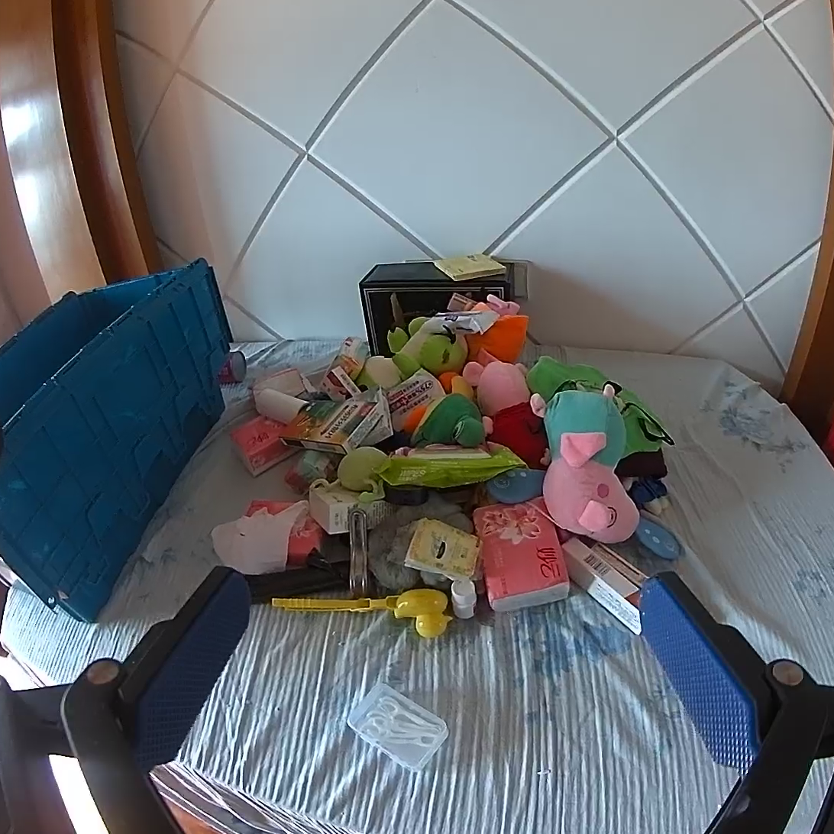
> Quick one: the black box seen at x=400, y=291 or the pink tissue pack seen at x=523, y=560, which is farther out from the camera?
The black box
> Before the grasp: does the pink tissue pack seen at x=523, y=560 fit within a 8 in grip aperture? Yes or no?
Yes
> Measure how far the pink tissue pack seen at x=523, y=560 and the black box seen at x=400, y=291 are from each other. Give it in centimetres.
54.7 cm
